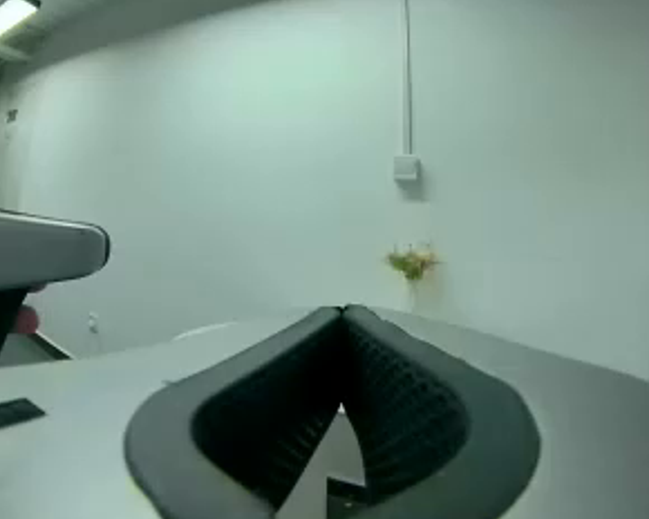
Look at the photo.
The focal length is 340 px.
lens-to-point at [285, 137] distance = 133 centimetres
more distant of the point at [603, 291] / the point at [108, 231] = the point at [108, 231]
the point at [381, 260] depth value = 124 centimetres
